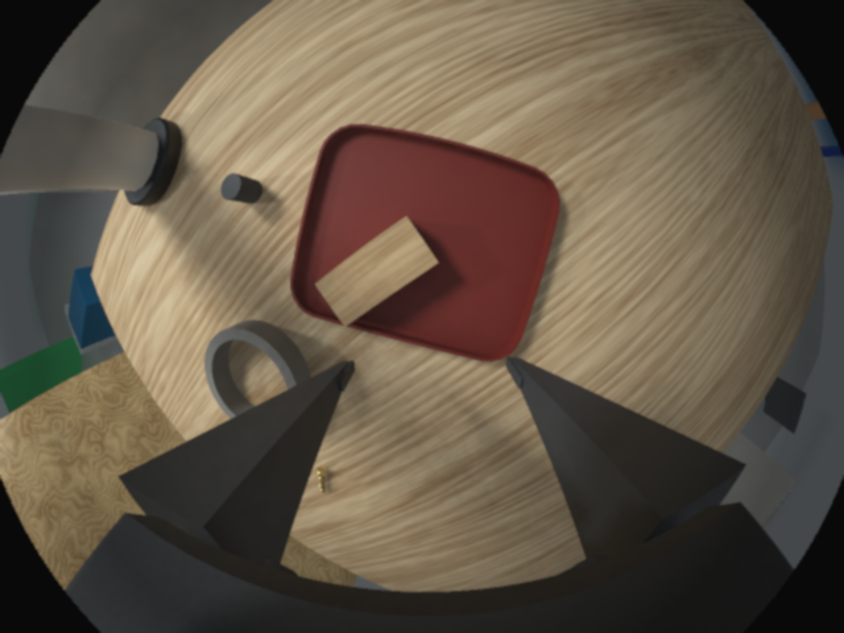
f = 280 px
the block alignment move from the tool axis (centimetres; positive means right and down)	[-3.1, -3.7]
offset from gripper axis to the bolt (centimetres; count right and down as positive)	[-9.8, +15.2]
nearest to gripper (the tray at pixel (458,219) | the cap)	tray
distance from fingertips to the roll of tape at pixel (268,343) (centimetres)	11.7
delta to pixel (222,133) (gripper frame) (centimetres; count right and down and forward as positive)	[-17.1, -15.8, +7.2]
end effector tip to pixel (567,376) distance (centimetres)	13.2
